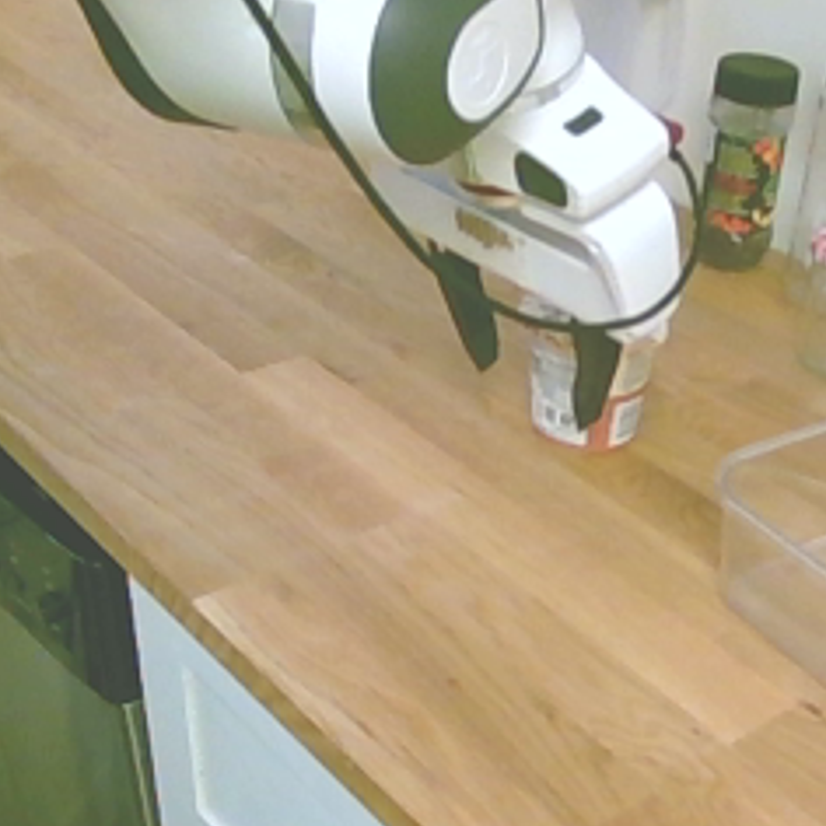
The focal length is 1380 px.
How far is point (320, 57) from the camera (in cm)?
53.4
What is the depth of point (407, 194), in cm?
76.0
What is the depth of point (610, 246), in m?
0.66
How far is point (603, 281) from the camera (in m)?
0.69
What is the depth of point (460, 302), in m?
0.81
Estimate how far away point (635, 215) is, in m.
0.66
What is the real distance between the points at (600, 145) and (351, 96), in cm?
14.4
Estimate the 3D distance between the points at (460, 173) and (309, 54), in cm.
14.3
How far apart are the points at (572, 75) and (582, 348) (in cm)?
15.1
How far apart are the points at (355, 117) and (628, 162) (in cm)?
14.8
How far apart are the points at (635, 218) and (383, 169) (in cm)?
17.8
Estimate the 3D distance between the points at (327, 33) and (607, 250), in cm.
17.7
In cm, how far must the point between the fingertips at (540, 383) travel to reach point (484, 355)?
4.1
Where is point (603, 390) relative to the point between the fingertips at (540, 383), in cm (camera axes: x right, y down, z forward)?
3.7, 1.0, -3.9
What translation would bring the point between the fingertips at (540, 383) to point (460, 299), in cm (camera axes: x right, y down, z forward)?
-4.6, -4.6, -2.2
